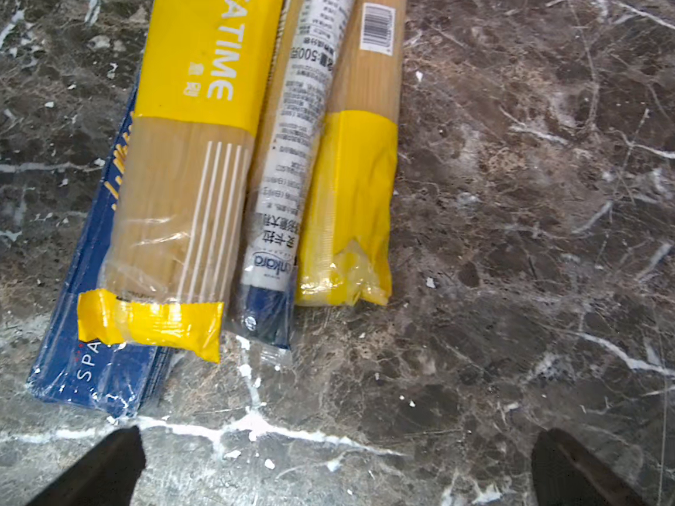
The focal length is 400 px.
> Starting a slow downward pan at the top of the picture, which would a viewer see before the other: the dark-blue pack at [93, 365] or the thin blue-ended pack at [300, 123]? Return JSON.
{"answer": "the thin blue-ended pack"}
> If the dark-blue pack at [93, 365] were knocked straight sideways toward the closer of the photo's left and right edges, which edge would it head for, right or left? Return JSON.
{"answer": "left"}
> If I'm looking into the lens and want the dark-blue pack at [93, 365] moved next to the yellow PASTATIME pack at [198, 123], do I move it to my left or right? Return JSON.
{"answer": "left"}
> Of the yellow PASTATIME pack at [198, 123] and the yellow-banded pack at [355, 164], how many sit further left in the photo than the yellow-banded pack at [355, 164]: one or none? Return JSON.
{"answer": "one"}
